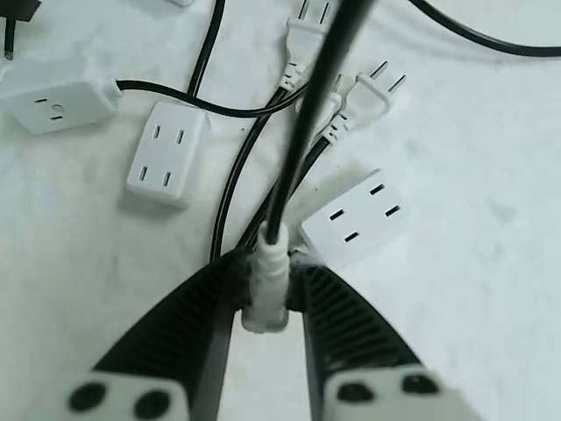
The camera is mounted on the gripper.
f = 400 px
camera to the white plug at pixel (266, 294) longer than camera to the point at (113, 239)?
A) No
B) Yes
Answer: A
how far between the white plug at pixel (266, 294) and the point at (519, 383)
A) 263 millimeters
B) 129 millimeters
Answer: B
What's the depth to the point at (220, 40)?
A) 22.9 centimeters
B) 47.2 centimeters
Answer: A
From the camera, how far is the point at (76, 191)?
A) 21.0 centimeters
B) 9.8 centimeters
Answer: A
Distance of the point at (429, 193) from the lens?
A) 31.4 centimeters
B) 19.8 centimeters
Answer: B
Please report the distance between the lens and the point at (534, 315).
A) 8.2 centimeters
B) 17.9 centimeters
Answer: B
